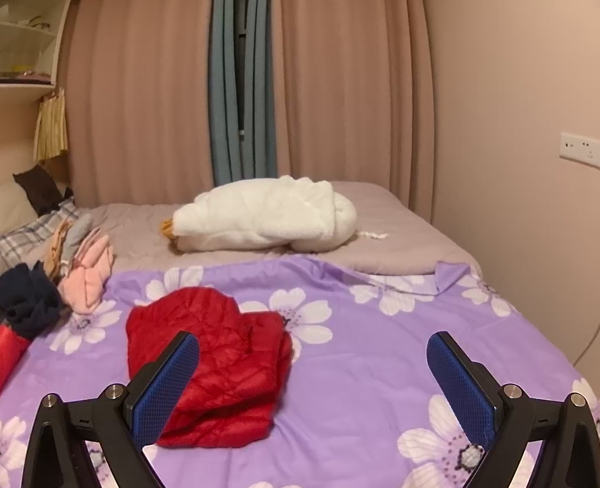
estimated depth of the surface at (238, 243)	28.8 inches.
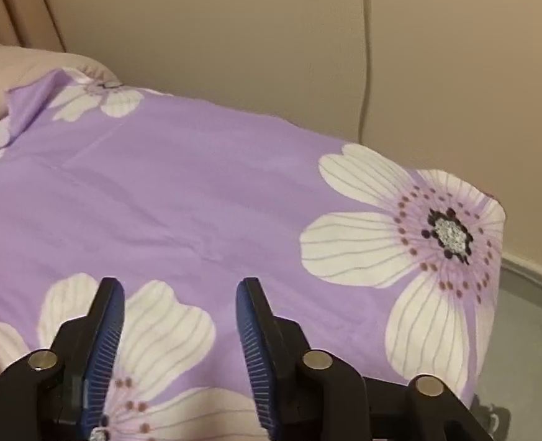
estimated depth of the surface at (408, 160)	29.0 inches.
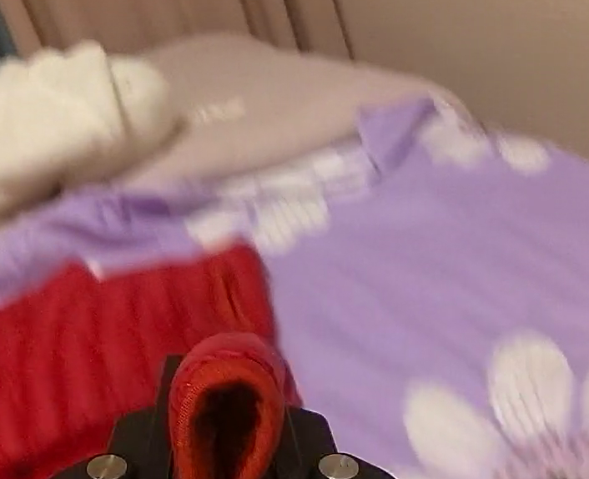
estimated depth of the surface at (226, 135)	25.4 inches.
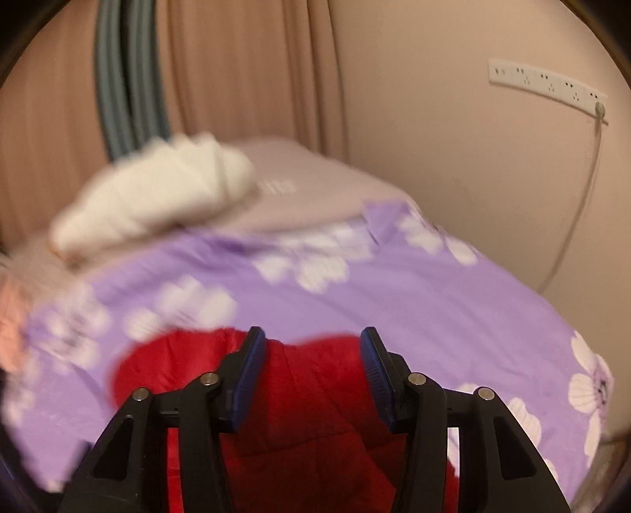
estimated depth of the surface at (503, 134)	18.1 inches.
